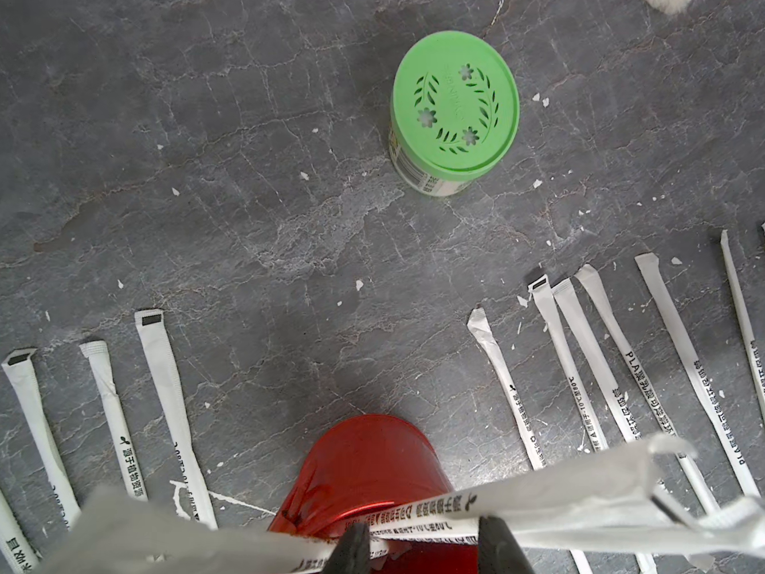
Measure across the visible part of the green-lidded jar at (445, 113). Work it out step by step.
True span ≈ 6.7 cm
Edge pixels: (390, 111), (518, 116)
Span in pixels = √((518 − 390)² + (116 − 111)²) = 128 px
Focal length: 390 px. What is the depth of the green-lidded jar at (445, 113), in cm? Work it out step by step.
Distance from the camera = focal length × true span ÷ span in pixels = 390 × 6.7 ÷ 128 = 20.4 cm
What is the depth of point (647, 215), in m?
0.28
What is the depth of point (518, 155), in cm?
25.9
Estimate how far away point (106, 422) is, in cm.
21.8
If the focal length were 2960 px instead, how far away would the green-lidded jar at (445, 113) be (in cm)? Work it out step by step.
Distance from the camera = focal length × true span ÷ span in pixels = 2960 × 6.7 ÷ 128 = 154.9 cm
